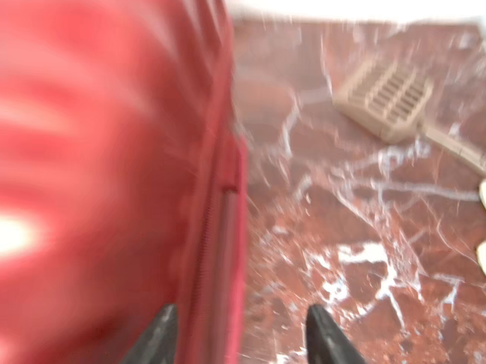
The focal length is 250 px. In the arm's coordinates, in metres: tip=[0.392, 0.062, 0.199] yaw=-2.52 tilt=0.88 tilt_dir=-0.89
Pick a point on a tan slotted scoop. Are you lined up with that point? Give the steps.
Tan slotted scoop: pixel (382, 97)
Going straight down, the gripper lands at: (254, 298)
Offset right in the picture ≈ 0.163 m
Offset up in the picture ≈ 0.213 m
Picture right, in the arm's axes = (cos(yaw), sin(yaw)) = (cos(-2.52), sin(-2.52)) = (-0.813, -0.582)
Picture up, in the arm's axes = (-sin(yaw), cos(yaw)) = (0.582, -0.813)
Move = offset right · picture right + offset up · picture up = 0.163 · (-0.813, -0.582) + 0.213 · (0.582, -0.813) = (-0.009, -0.268) m
New position = tip + move = (0.392, 0.062) + (-0.009, -0.268) = (0.383, -0.206) m
Distance to move = √((-0.009)² + (-0.268)²) = 0.268 m
Lined up (within 0.02 m)? 0.268 ≥ 0.02, so no
